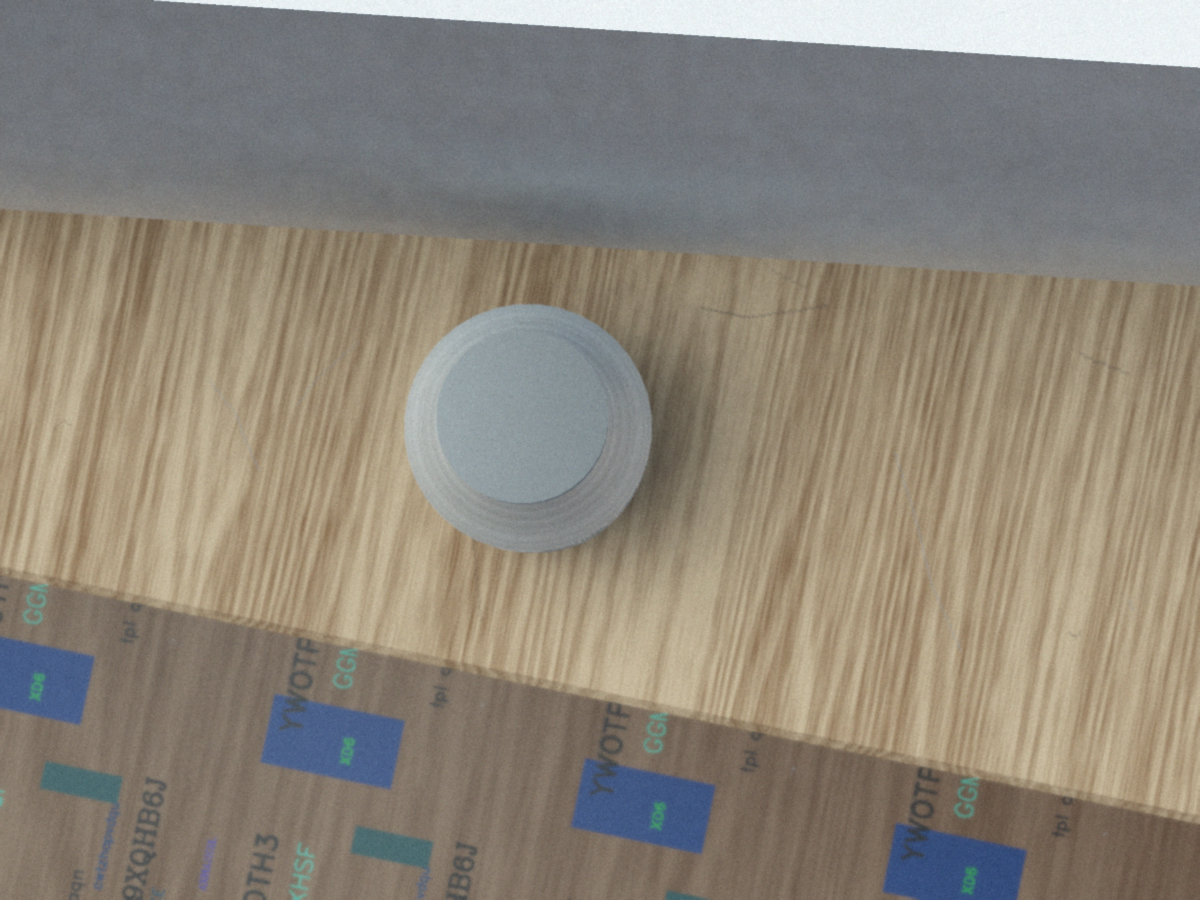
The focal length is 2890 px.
Camera distance of the spot at x=921, y=404? A rough figure will do.

63 cm

Between the spot at x=801, y=333 and the bottle at x=528, y=428, what's the distance? A rough figure will do.

14 cm

What distance separates the bottle at x=528, y=428 from the camera? A rough figure will do.

50 cm

How far off is the spot at x=801, y=333 from whoever took this picture? A rough figure will do.

63 cm

What's the depth to the spot at x=539, y=233? A rough figure will do.

61 cm

The spot at x=225, y=87 is how far from the camera? A rough figure will do.

44 cm

which is nearer, the spot at x=595, y=184 or the spot at x=2, y=229

the spot at x=595, y=184

Find the real distance, not the image one, between the spot at x=225, y=87 and the spot at x=539, y=233. A rough figure will do.

18 cm

